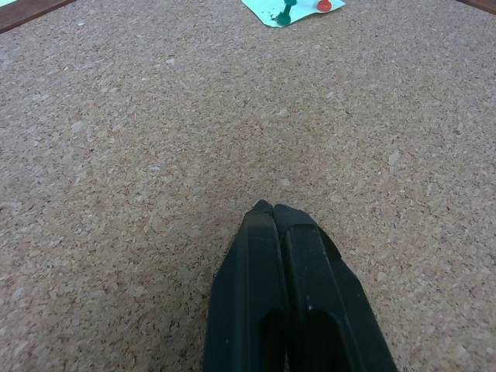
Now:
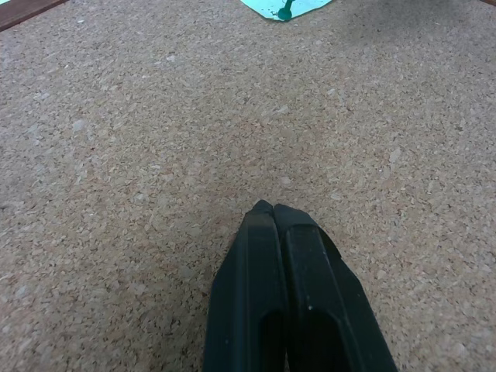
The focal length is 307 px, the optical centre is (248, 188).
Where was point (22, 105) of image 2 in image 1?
[21, 106]
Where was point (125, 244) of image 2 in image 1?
[123, 245]
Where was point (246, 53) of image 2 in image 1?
[245, 57]
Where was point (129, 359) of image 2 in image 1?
[127, 361]
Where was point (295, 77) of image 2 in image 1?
[294, 80]
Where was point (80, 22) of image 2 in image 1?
[80, 24]
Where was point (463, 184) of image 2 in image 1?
[461, 186]
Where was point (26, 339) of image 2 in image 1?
[22, 342]
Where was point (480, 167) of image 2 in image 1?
[478, 170]
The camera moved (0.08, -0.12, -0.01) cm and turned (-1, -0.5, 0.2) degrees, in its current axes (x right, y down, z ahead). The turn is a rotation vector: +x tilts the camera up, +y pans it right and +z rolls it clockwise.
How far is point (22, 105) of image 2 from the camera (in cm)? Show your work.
Same point in image 1: (21, 106)
Lens distortion: small
With the camera's turn undone = (21, 106) rotated by (1, 0.5, -0.2) degrees = (24, 102)
Disparity in y = 102 - 105 = -3 px, too small to triangulate
Depth ~ 12.7 cm
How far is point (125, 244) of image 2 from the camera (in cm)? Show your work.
Same point in image 1: (123, 245)
Lens distortion: small
With the camera's turn undone = (123, 245) rotated by (1, 0.5, -0.2) degrees = (127, 240)
Disparity in y = 240 - 244 = -4 px, too small to triangulate
Depth ~ 9.8 cm
